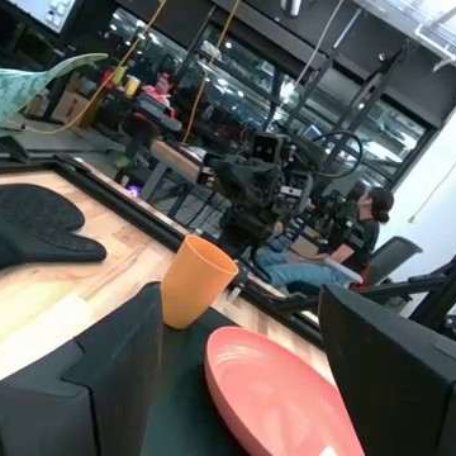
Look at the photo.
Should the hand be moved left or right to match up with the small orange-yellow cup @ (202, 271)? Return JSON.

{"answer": "left"}

